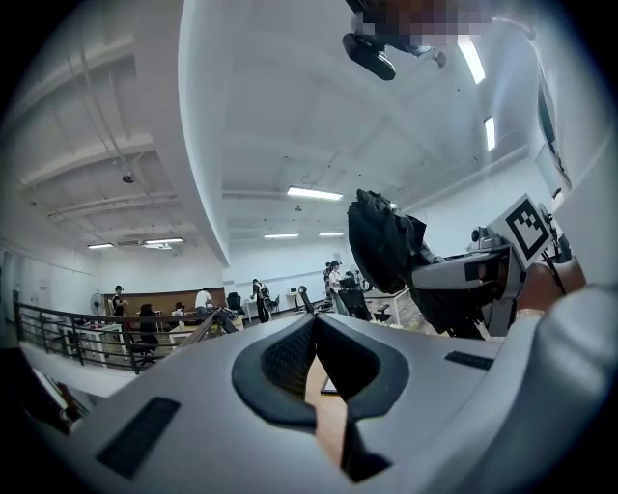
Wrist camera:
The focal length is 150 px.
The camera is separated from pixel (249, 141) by 2.155 m.
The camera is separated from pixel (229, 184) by 3.071 m.
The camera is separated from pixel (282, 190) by 3.787 m.
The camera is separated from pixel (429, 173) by 3.747 m.
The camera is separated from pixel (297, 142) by 2.428 m.
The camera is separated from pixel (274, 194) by 3.600 m.
